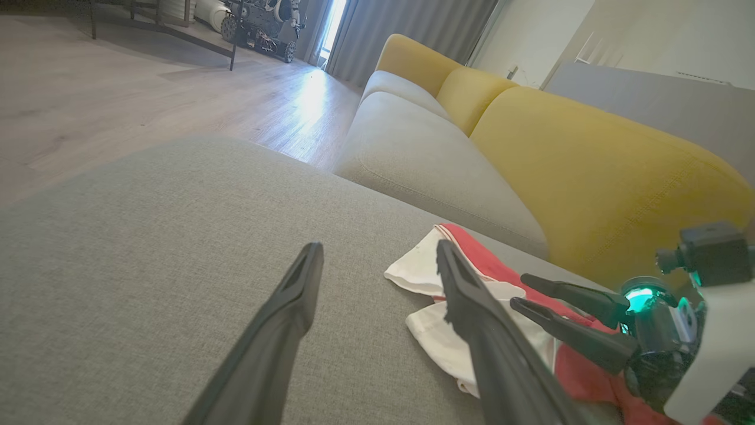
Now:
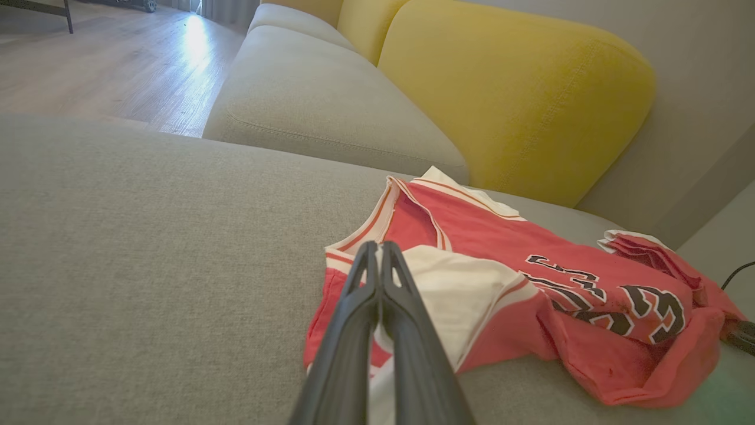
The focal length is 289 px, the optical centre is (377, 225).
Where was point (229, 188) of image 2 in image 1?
[381, 222]
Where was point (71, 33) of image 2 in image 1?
[230, 70]
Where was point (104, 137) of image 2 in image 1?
[300, 169]
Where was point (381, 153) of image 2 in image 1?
[473, 217]
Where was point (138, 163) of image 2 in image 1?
[325, 192]
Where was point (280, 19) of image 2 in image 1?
[393, 87]
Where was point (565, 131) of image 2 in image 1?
[653, 232]
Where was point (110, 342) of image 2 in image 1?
[333, 301]
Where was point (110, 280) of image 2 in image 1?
[327, 264]
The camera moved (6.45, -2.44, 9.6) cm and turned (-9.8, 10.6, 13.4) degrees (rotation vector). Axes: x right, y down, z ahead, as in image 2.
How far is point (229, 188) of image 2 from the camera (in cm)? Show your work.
Same point in image 1: (381, 222)
Lens distortion: small
Corrected for the turn = (381, 222) rotated by (9.8, -10.6, -13.4) degrees = (320, 177)
Shift in x = 320 − 229 = 91 px
Pixels from centre = 320 − 377 = -57 px
Depth = (focal length × move right − pixels from centre × move ahead) / shift = (289 × 6.45 − (-57) × 9.6) / 91 = (1864.05 − (-547.2)) / 91 = 2411.25 / 91 = 26.5 cm
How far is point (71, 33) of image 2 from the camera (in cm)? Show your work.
Same point in image 1: (230, 70)
Lens distortion: too large to triangulate
Depth ≈ 140.2 cm
